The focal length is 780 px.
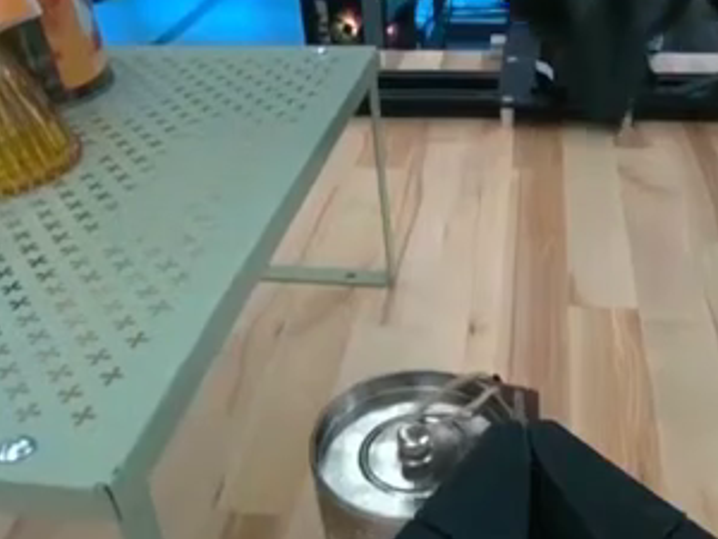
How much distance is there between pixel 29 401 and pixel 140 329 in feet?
0.119

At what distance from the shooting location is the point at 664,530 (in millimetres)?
67

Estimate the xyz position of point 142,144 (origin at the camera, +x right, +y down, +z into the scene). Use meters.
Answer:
(-0.092, -0.053, 0.355)

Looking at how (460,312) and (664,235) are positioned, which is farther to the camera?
(664,235)

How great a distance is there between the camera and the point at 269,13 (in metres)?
3.808

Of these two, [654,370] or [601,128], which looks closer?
[654,370]

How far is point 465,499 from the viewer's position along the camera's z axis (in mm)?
77

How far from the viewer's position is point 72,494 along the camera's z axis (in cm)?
18.7

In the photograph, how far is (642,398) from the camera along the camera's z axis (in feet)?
1.313

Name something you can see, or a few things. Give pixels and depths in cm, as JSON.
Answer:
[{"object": "jar", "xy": [405, 444], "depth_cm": 27.4}]

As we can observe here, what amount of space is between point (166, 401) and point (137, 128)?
7.59 inches

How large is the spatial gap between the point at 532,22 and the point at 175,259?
0.159 meters

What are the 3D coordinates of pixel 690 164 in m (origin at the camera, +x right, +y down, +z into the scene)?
(0.276, -0.088, 0.624)

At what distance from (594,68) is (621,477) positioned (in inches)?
8.52

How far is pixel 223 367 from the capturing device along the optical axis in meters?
0.458

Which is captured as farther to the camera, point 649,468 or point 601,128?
point 601,128

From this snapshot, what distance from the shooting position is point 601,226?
1.812ft

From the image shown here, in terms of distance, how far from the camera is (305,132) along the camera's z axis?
350 millimetres
